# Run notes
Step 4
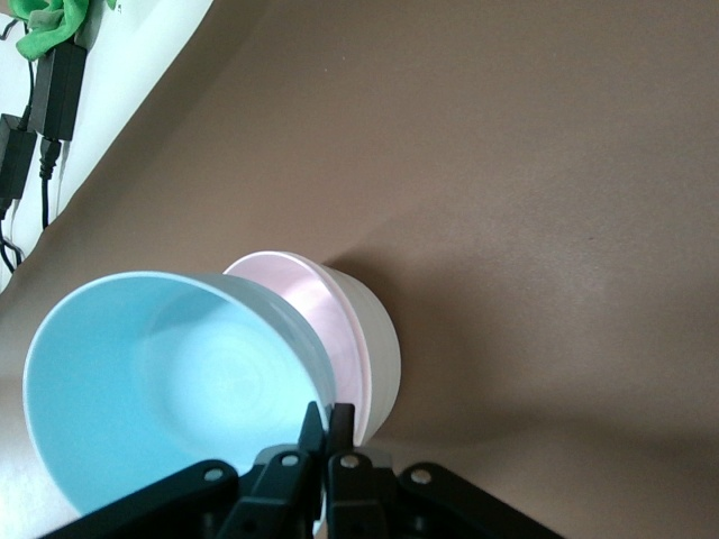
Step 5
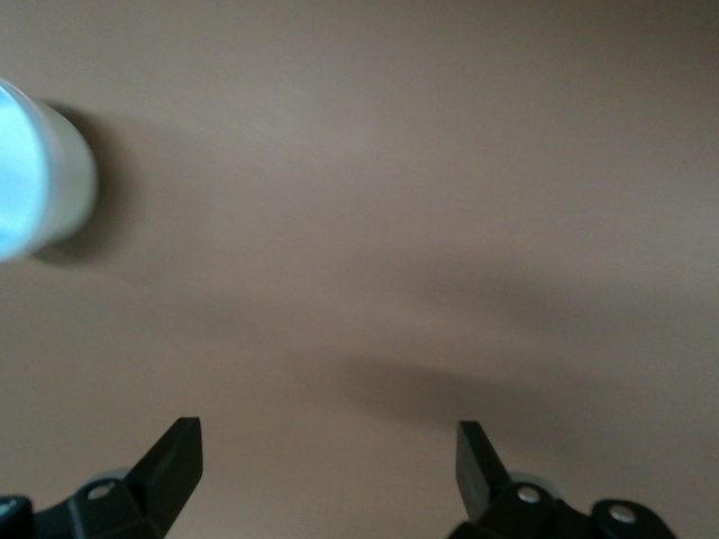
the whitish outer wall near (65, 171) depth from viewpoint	28.2 centimetres
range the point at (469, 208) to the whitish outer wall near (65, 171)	26.8 centimetres
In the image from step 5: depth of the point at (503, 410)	30.8 centimetres
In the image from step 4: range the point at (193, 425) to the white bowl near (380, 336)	9.7 centimetres
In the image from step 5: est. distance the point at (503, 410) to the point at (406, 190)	17.0 centimetres
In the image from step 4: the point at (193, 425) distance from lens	19.8 centimetres
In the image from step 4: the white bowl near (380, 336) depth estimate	22.0 centimetres
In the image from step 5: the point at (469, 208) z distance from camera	29.3 centimetres
